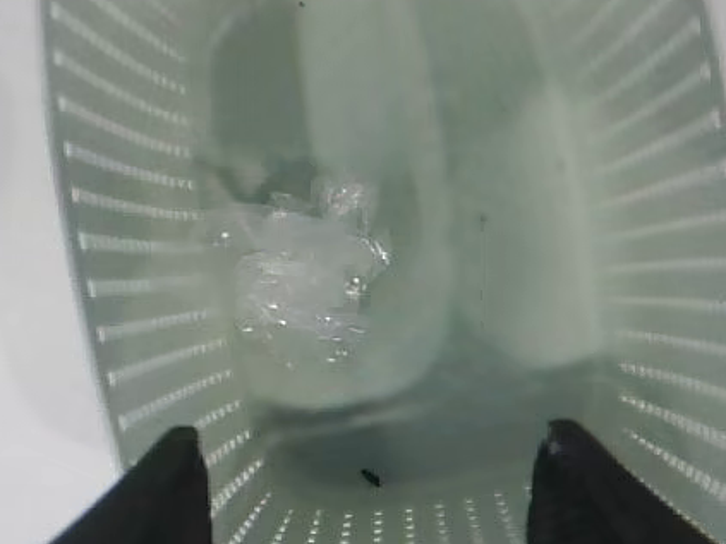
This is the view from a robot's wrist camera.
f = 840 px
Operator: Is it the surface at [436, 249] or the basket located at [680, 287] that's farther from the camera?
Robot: the surface at [436, 249]
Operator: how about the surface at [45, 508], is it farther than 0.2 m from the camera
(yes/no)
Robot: yes
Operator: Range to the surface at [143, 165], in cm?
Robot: about 24.9 cm
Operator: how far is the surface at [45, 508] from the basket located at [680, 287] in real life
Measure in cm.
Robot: about 22.0 cm
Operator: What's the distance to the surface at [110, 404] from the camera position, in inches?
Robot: about 7.9 in
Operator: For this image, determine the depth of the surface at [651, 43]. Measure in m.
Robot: about 0.225 m
